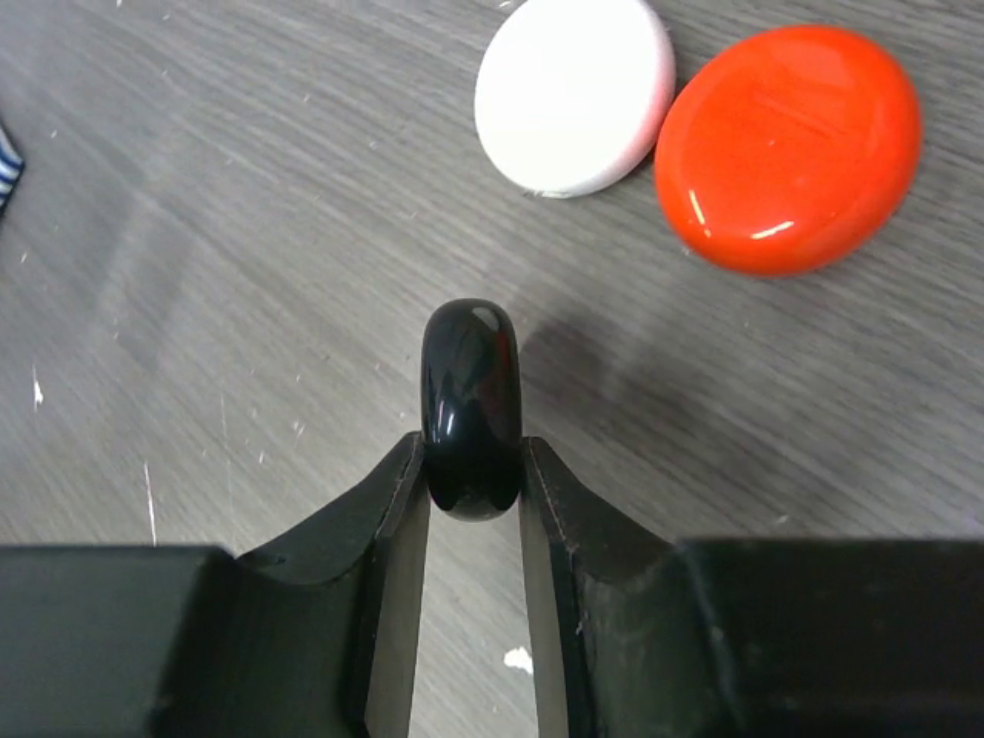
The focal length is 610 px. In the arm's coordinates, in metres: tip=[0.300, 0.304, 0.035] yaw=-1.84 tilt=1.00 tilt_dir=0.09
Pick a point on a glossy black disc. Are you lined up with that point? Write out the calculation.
Glossy black disc: pixel (471, 403)
Going straight down, the gripper lands at: (514, 442)
Offset right in the image ≈ 0.016 m (as if seen from straight overhead; perspective puts the point's pixel left of the landing spot)
Offset up in the image ≈ 0.012 m
Image right, in the arm's axes = (cos(yaw), sin(yaw)) = (cos(-1.84), sin(-1.84)) = (-0.266, -0.964)
Image up, in the arm's axes = (-sin(yaw), cos(yaw)) = (0.964, -0.266)
Move = offset right × image right + offset up × image up = 0.016 × (-0.266, -0.964) + 0.012 × (0.964, -0.266) = (0.007, -0.019) m
Goal = tip + move = (0.300, 0.304) + (0.007, -0.019) = (0.307, 0.285) m
Length of the move = √(0.007² + (-0.019)²) = 0.02025 m
Lined up (within 0.02 m)? 0.02025 ≥ 0.02, so no
